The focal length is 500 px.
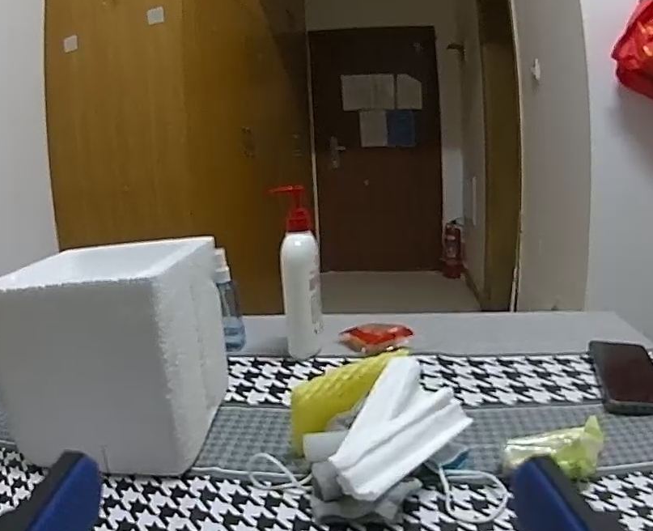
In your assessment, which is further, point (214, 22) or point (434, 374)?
point (214, 22)

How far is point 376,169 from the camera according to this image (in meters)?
4.03

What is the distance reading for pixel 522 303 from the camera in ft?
7.09

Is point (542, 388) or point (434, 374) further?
point (434, 374)

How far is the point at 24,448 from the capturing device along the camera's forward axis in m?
0.35

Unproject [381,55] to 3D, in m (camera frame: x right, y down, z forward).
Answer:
(0.460, -1.737, 3.822)

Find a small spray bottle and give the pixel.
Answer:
[228,302]

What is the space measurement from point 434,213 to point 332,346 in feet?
11.73

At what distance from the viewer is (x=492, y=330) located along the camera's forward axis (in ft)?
2.08

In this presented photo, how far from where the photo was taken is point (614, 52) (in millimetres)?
1173

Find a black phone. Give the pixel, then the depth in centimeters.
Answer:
[628,375], 44.9 centimeters

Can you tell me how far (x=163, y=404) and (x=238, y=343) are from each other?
29.0cm

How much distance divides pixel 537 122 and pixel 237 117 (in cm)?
128.2

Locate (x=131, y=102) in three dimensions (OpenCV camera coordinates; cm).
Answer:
(-66.8, -58.1, 157.0)

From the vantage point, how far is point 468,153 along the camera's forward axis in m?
3.58

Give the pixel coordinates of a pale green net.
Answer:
(557, 448)

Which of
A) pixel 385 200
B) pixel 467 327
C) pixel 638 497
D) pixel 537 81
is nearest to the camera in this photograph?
pixel 638 497

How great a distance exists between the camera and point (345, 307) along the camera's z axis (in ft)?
10.83

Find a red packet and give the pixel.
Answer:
(379, 335)

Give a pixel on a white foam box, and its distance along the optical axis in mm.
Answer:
(106,363), 328 mm

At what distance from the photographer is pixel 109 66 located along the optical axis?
5.082ft

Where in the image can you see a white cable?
[466,488]

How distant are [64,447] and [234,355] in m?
0.28
